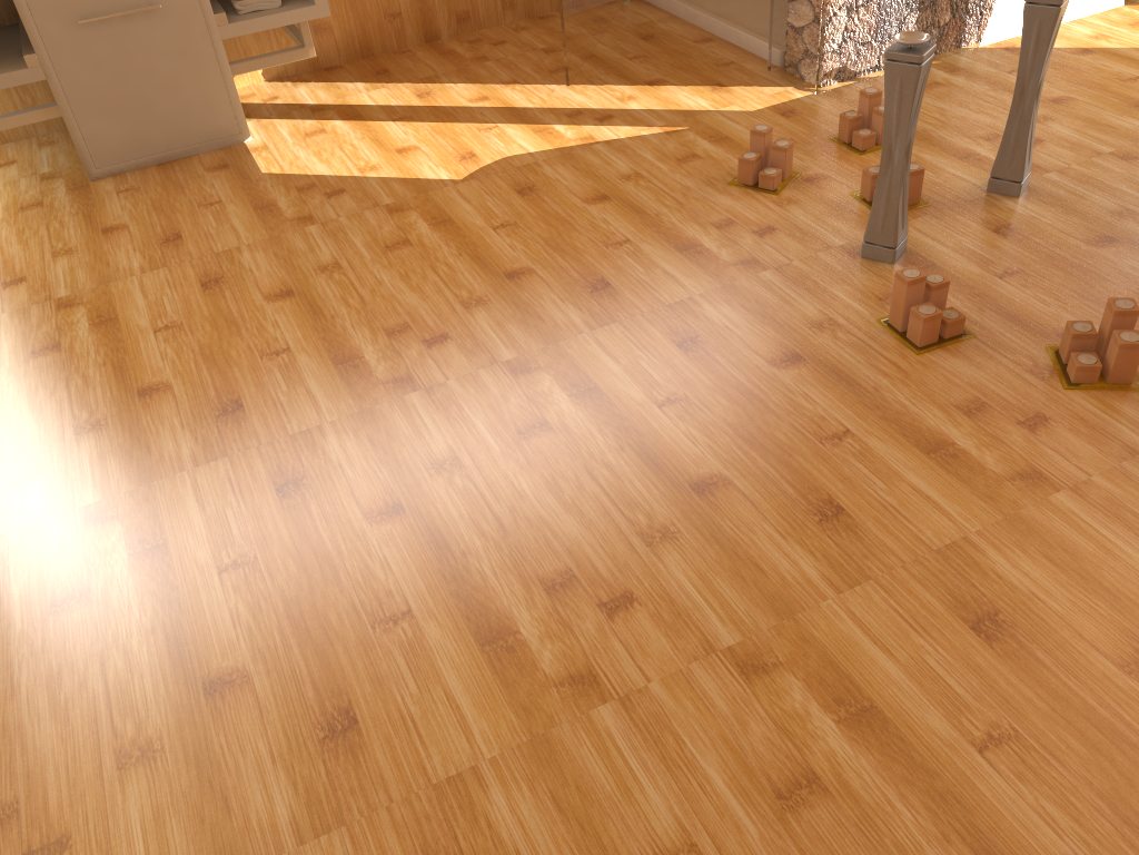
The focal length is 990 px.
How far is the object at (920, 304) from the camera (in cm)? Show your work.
Edges: (880, 319), (965, 318)
Actual span: about 16.7 cm
Span in pixels = sqrt((965 - 880)^2 + (319 - 318)^2) = 85 px
Distance from the camera = focal length * actual span / span in pixels = 990 * 16.7 / 85 = 194.5 cm
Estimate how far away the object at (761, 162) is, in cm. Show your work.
Edges: (764, 124), (764, 191)
Actual span: about 17.0 cm
Span in pixels = 191 - 124 = 67 px
Distance from the camera = focal length * actual span / span in pixels = 990 * 17.0 / 67 = 251.2 cm
